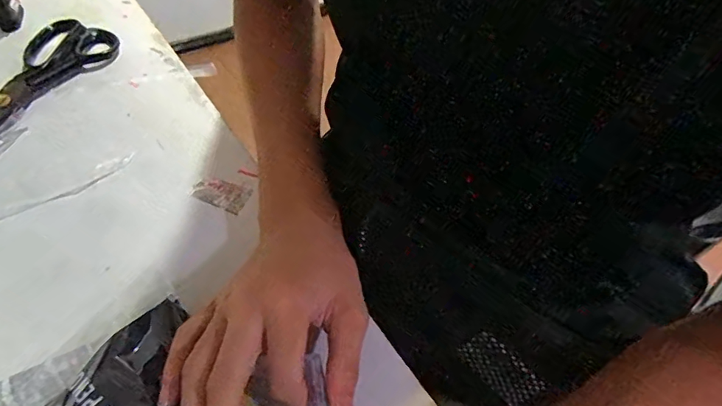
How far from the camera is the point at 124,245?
13.12 inches

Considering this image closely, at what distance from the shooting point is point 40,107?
1.301 ft

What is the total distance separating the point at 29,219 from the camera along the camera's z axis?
0.332m

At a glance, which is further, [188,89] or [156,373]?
[188,89]

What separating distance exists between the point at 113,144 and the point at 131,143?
17 mm

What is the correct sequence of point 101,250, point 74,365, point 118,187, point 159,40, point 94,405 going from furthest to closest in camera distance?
point 159,40, point 118,187, point 101,250, point 74,365, point 94,405

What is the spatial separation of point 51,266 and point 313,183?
0.193 m

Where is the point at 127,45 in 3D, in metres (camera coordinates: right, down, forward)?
(-0.230, -0.154, 0.460)

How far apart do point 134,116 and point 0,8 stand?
7.23 inches

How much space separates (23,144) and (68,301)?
0.517 ft

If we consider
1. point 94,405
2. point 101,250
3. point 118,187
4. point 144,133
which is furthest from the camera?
point 144,133

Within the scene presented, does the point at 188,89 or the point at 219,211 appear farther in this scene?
the point at 188,89

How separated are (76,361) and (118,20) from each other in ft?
1.200

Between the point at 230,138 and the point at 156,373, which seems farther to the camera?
the point at 230,138

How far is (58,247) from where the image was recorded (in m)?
0.323

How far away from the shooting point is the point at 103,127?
0.396 m

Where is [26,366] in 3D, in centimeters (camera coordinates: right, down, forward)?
(-20.5, 10.0, 27.1)

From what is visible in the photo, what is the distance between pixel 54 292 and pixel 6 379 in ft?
0.201

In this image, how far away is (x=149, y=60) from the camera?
45.3 cm

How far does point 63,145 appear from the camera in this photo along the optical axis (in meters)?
0.376

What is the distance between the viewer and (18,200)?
339 millimetres

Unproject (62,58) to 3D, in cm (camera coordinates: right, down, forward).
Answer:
(-27.6, -13.3, 42.6)

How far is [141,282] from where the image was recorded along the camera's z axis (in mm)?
315
